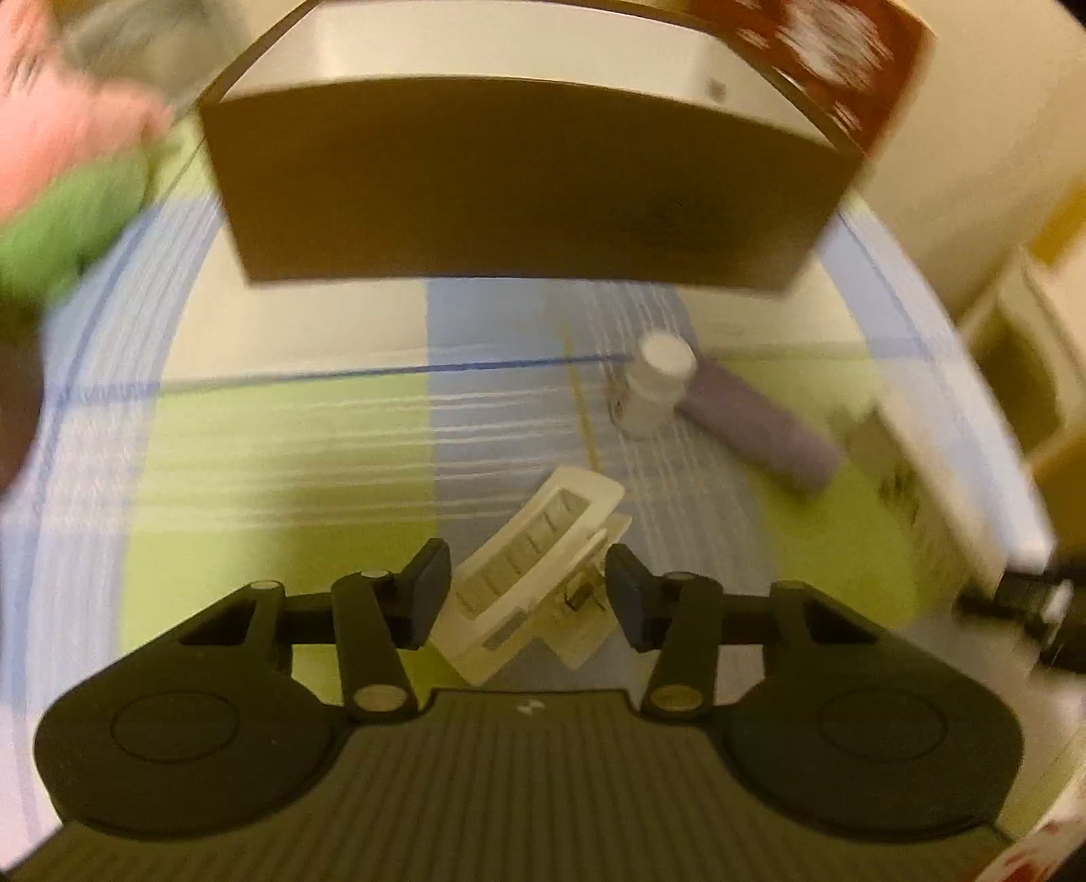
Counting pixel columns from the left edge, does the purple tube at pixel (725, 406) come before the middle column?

no

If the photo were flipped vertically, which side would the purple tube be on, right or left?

right

